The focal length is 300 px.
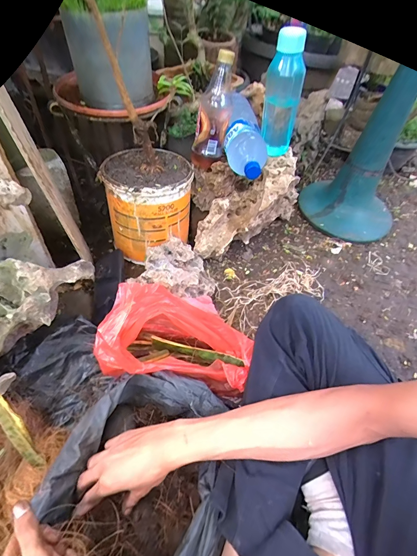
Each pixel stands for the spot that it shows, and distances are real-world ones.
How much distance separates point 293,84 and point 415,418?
0.590 meters

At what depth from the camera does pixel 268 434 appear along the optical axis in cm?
36.7

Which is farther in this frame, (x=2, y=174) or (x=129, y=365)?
(x=2, y=174)

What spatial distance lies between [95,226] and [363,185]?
0.807 m

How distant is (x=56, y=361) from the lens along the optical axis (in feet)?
1.685

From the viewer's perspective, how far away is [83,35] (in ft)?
1.672

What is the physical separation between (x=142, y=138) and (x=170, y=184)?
9.0 centimetres

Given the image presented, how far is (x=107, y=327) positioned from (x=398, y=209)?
1077 mm

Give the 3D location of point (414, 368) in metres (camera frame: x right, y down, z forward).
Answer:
(0.444, 0.194, 0.640)

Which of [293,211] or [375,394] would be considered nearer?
[375,394]

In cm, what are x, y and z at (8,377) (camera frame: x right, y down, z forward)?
(-28.3, 14.0, 41.9)

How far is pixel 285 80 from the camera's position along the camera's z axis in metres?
0.578

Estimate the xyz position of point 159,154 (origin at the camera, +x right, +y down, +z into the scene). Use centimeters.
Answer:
(-10.7, -27.0, 65.1)

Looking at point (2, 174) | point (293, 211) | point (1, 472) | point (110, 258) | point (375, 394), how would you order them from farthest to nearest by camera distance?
point (293, 211), point (110, 258), point (2, 174), point (1, 472), point (375, 394)

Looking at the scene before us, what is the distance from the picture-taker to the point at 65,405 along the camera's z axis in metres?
0.506

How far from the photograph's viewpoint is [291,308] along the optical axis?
0.451 m

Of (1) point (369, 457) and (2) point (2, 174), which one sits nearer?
(1) point (369, 457)

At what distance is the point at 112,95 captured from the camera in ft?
1.852

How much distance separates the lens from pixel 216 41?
85.3 centimetres

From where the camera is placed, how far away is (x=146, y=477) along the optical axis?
37.1 centimetres

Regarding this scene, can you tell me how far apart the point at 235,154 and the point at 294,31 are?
0.218 meters

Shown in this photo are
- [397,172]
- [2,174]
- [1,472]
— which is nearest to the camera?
[1,472]

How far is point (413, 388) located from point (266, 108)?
0.583 metres
